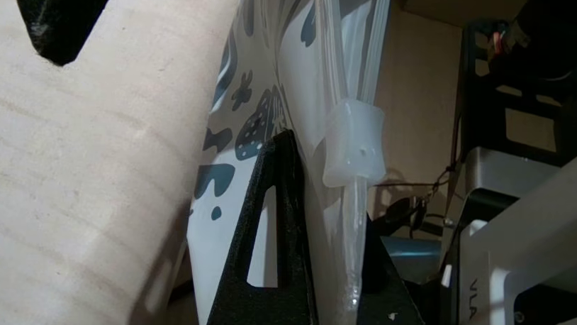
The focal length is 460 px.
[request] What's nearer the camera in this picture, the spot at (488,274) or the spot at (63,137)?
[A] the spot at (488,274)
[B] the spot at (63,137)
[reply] [B] the spot at (63,137)
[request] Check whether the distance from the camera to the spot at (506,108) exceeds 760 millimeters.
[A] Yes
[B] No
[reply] [B] No
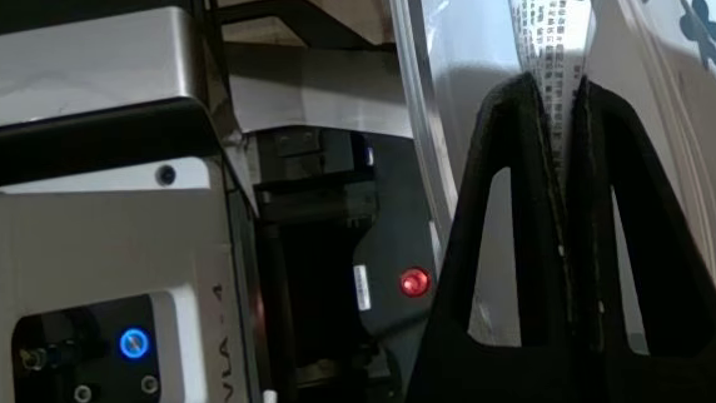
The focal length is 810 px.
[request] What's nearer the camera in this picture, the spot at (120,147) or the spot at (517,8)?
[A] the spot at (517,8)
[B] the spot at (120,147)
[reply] [A] the spot at (517,8)
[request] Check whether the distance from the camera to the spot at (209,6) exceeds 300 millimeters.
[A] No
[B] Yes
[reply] [B] Yes
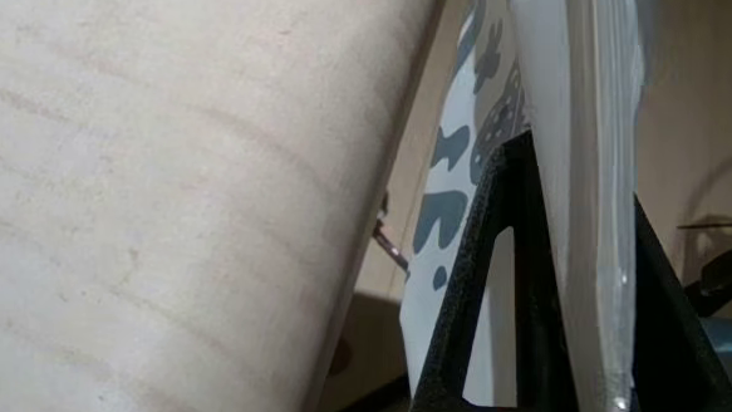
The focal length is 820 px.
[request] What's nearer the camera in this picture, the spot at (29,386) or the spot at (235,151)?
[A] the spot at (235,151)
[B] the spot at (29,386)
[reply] [B] the spot at (29,386)
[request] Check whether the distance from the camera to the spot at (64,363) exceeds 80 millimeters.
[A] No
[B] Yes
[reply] [B] Yes
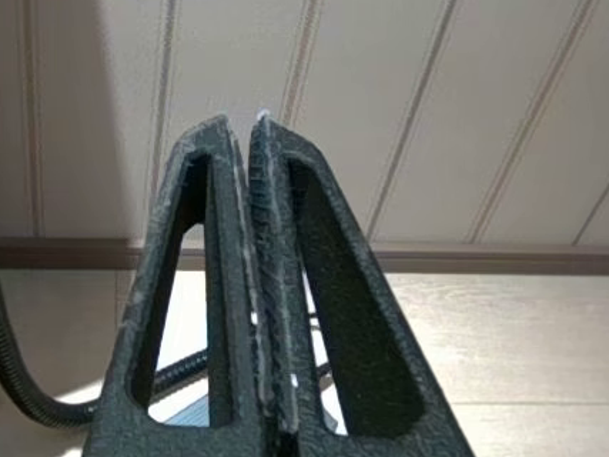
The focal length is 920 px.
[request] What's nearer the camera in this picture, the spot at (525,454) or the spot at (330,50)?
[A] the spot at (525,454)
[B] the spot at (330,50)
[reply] [B] the spot at (330,50)
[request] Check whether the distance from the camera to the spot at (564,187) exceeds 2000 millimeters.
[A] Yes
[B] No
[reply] [B] No
